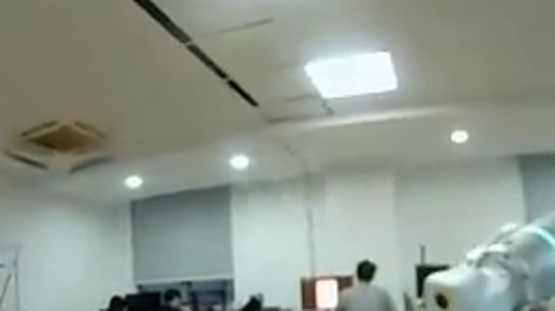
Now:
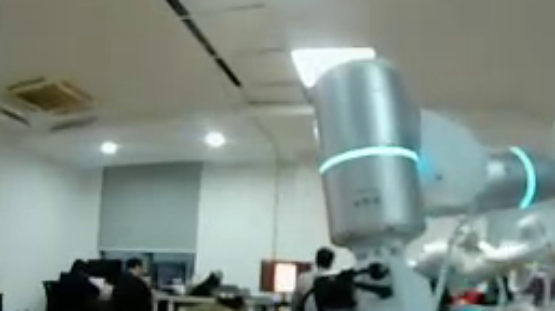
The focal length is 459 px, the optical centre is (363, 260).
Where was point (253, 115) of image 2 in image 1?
[274, 133]
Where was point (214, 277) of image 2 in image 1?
[255, 300]
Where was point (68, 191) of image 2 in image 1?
[97, 228]
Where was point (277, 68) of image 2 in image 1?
[292, 83]
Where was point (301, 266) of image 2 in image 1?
[342, 281]
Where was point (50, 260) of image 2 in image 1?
[87, 299]
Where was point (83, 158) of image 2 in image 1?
[108, 195]
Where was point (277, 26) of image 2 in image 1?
[286, 41]
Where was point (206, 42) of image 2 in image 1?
[214, 65]
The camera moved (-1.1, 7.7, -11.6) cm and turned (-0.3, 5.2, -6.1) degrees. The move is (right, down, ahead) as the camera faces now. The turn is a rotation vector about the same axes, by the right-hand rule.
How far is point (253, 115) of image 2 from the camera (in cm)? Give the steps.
In image 1: (274, 133)
Lens distortion: too large to triangulate
Estimated depth ≈ 414.9 cm
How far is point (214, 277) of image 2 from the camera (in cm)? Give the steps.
In image 1: (255, 300)
Lens distortion: small
Without the rotation = (255, 300) rotated by (0.3, -5.2, 6.1) degrees = (206, 284)
Parallax in x = 206 − 214 = -8 px, too small to triangulate
Estimated depth ≈ 513.5 cm
